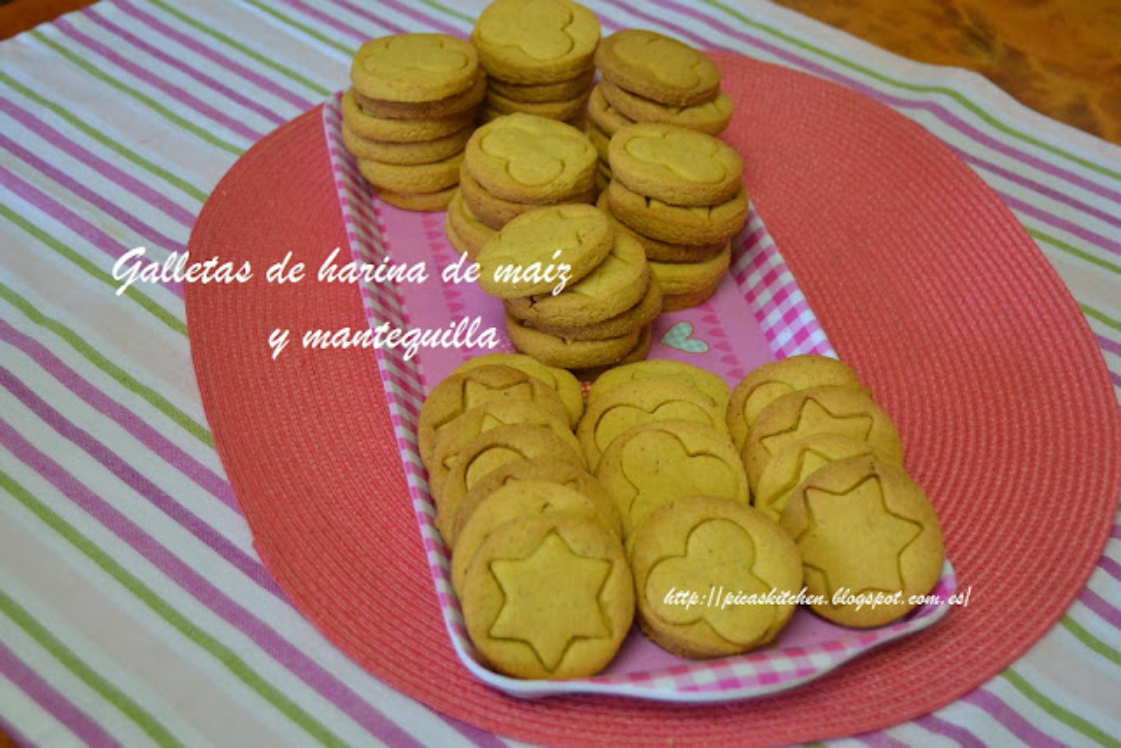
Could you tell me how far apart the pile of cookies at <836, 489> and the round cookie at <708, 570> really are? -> 6.0 centimeters
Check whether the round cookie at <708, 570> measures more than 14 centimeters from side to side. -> no
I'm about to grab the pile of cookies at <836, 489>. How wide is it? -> 5.3 centimeters
